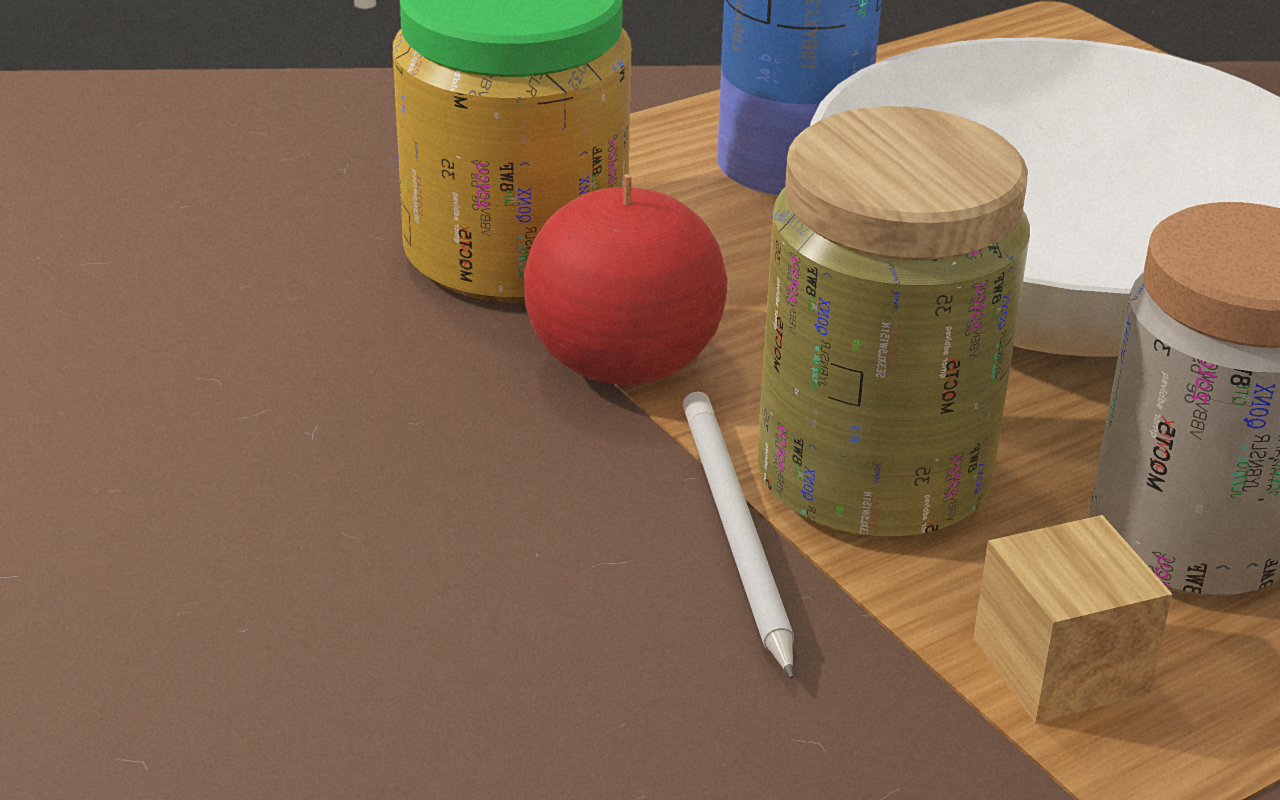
How far off is the block at [1070, 617] from the jar at [891, 319] in meters? 0.096
How far from the camera would you say the block at [1070, 617] is in meters? 0.534
Estimate how far from the lens the spot at pixel [511, 101] is. Answer in meters. 0.673
the camera and the jar at [891, 319] less than 0.32 m apart? no
how far between the pen at [740, 531] and the spot at pixel [438, 13]
Answer in meters. 0.208
Does the pen at [740, 531] lie beyond 1 m of the camera? no
What depth would a depth sensor at the camera report for the spot at pixel [220, 233] in meters? 0.763
